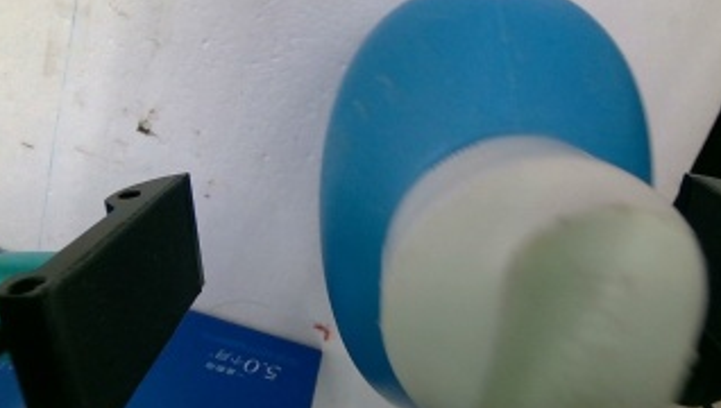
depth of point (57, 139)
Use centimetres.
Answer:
Its depth is about 24.2 cm.
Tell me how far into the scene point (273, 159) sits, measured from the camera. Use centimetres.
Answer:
Depth: 24.0 cm.
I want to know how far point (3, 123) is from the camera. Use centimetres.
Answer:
It's about 24.1 cm away.
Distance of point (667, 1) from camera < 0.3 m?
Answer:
yep
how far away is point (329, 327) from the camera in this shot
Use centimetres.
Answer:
Maybe 26.6 cm.
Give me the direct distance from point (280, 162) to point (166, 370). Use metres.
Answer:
About 0.104 m apart.
